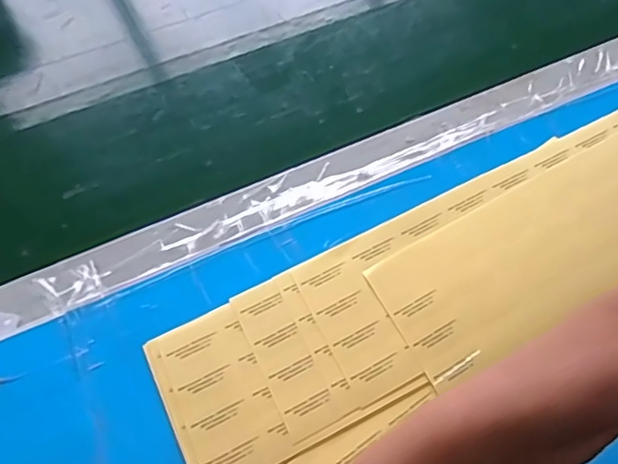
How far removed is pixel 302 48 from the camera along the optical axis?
492 mm

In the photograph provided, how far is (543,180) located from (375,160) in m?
0.12

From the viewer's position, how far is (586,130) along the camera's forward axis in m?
0.40

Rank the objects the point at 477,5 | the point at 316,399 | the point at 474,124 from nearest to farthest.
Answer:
the point at 316,399, the point at 474,124, the point at 477,5

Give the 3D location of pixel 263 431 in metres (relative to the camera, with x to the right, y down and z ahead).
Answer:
(-0.024, 0.113, 0.338)

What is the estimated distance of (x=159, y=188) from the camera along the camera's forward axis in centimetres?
44.6

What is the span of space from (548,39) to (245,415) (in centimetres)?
39.3

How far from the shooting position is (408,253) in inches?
14.69

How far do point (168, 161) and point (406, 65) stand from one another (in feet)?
0.67

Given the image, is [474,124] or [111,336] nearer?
[111,336]

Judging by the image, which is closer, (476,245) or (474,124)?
(476,245)

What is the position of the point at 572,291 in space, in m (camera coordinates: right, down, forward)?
(0.172, 0.039, 0.352)

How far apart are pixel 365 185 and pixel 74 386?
22.0 centimetres

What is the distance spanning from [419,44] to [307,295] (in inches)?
9.56

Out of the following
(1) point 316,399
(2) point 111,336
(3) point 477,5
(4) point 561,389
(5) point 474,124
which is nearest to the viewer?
(4) point 561,389

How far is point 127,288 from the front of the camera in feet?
1.29

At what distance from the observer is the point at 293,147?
44.2 centimetres

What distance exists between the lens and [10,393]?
0.37m

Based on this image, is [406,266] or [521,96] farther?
[521,96]

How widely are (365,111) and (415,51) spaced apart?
2.84 inches

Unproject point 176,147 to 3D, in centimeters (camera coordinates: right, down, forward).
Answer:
(-9.9, -6.6, 46.2)

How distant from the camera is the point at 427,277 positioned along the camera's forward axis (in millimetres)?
363

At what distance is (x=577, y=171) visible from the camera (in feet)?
1.28
